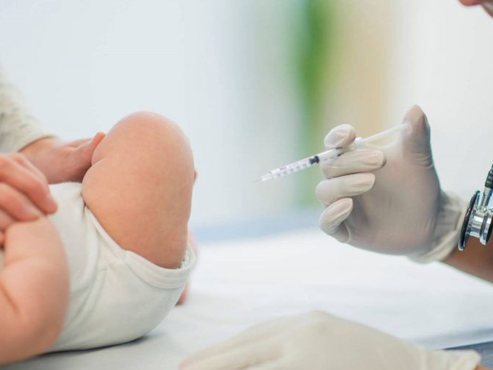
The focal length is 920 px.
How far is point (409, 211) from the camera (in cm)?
82.6
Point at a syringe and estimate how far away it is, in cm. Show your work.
Location: (327, 155)
Edges: (257, 181), (409, 124)
Size in pixels = √((409 - 257)² + (181 - 124)²) = 162 px
Real size ≈ 13.0 cm
Depth = focal length · real size / size in pixels = 920 · 13.0 / 162 = 73.8 cm
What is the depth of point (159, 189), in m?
0.660
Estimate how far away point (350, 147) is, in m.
0.759
